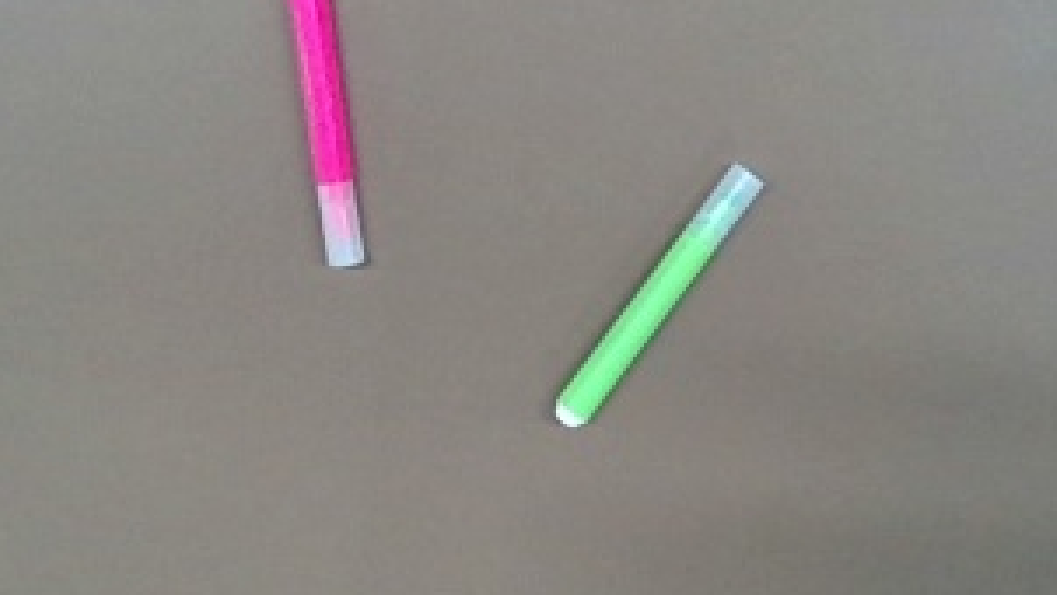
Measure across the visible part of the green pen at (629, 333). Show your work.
Actual size ≈ 13.3 cm
Edge pixels: (564, 422), (752, 169)
Size in the image = √((752 − 564)² + (422 − 169)²) = 315 px
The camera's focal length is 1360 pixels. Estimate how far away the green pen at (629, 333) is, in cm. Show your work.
Depth = focal length × actual size / size in the image = 1360 × 13.3 / 315 = 57.4 cm
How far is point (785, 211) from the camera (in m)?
0.571
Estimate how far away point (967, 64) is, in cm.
55.8
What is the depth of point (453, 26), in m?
0.561
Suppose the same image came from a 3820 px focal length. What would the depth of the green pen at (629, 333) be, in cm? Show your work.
Depth = focal length × actual size / size in the image = 3820 × 13.3 / 315 = 161.3 cm
